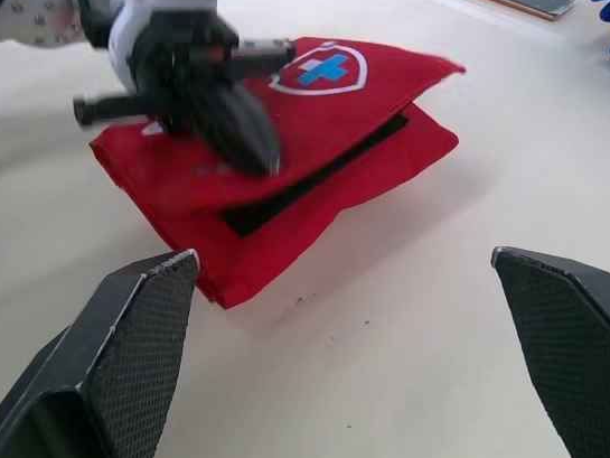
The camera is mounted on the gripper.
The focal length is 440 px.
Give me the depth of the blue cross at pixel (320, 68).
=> 25.8 cm
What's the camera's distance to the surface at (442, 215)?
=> 27.8 cm
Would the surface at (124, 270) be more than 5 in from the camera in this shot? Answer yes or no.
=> no
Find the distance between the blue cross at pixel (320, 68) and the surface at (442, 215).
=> 11.8 cm
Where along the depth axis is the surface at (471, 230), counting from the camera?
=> 27.1 cm
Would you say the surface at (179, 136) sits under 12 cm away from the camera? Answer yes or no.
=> no
